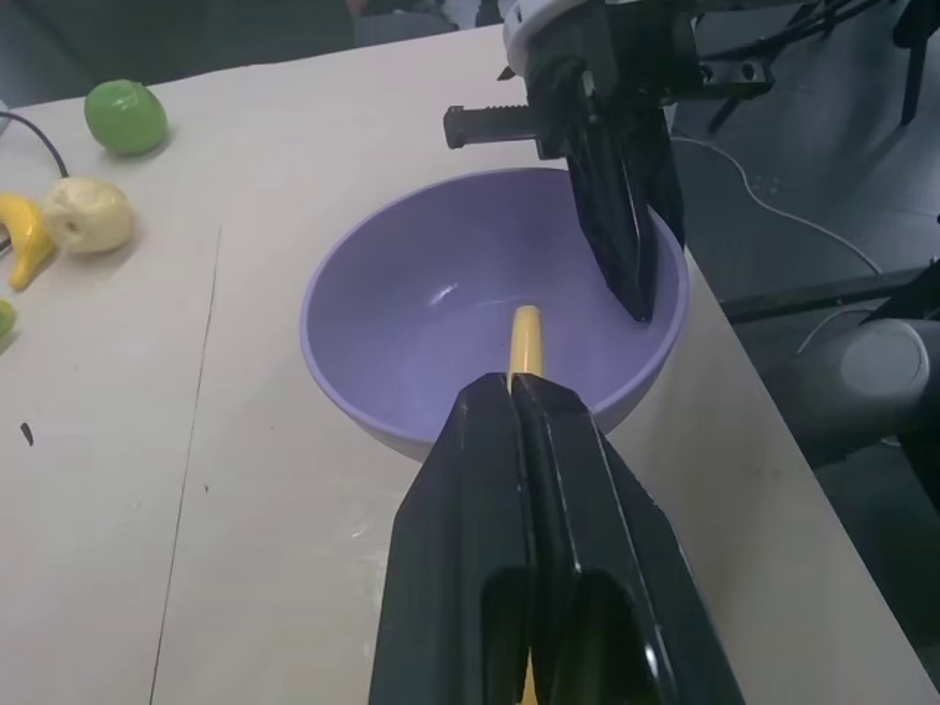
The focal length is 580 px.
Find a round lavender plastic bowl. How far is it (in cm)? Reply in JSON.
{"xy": [413, 300], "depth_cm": 24.5}
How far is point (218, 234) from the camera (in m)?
0.510
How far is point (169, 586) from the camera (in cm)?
32.0
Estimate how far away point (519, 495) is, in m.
0.063
